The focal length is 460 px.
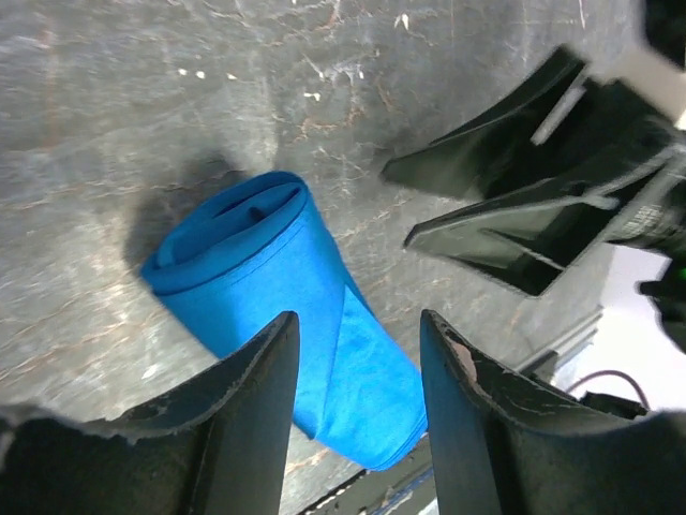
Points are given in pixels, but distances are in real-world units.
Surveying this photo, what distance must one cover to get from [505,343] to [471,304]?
5.04 inches

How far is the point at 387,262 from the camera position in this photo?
312 mm

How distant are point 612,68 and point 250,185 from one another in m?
0.451

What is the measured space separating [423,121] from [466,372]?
0.748 feet

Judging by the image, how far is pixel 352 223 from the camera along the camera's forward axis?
0.275 m

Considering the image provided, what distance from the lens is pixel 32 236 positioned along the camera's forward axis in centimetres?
16.5

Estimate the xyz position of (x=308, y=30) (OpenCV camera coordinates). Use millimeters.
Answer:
(-16, -104, 212)

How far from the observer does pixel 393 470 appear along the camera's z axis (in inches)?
16.57

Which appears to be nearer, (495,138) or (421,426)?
(495,138)

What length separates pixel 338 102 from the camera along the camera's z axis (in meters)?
0.237

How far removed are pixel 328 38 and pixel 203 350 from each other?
16.3cm

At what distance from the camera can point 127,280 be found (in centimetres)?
19.4

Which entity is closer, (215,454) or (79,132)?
(215,454)

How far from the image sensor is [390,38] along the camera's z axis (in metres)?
0.247

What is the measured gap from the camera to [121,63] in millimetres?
166

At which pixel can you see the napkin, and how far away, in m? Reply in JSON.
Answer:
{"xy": [267, 252], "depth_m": 0.188}

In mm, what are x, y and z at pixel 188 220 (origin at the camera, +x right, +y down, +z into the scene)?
(-65, -16, 198)

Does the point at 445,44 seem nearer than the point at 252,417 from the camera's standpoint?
No
